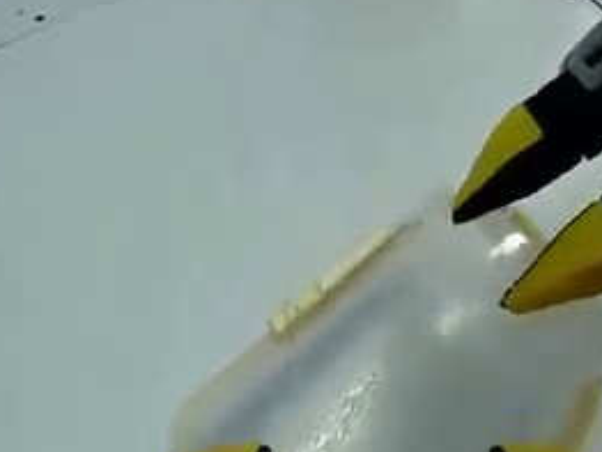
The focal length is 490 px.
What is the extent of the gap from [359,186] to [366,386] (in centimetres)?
13.0

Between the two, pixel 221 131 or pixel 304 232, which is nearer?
pixel 304 232

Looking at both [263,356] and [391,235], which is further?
[391,235]

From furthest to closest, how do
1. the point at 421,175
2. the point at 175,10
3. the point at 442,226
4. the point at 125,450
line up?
1. the point at 175,10
2. the point at 421,175
3. the point at 442,226
4. the point at 125,450

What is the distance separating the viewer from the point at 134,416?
0.203 m

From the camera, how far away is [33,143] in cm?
29.7

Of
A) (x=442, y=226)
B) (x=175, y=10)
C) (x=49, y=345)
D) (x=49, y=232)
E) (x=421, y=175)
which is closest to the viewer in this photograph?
(x=49, y=345)

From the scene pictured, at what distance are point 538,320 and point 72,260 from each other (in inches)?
10.54

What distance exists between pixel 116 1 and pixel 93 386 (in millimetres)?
373

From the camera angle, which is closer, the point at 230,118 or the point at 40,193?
the point at 40,193

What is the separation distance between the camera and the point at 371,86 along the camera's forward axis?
375 millimetres

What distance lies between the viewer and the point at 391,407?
8.61 inches

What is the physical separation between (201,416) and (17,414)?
9.3 centimetres

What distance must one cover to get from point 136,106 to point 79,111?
44 millimetres

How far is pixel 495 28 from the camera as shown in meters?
0.483

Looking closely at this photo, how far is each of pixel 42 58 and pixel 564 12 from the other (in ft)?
2.123

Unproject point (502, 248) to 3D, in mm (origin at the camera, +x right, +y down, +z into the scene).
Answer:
(125, 15, 287)

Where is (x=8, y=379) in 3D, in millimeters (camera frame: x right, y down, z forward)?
(-149, 74, 202)

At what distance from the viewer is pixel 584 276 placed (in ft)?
0.403

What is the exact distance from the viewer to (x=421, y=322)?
0.249 metres

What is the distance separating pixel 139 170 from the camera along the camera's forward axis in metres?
0.293

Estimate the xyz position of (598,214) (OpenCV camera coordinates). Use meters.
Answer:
(0.087, -0.003, 0.124)

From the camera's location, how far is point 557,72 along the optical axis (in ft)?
1.460
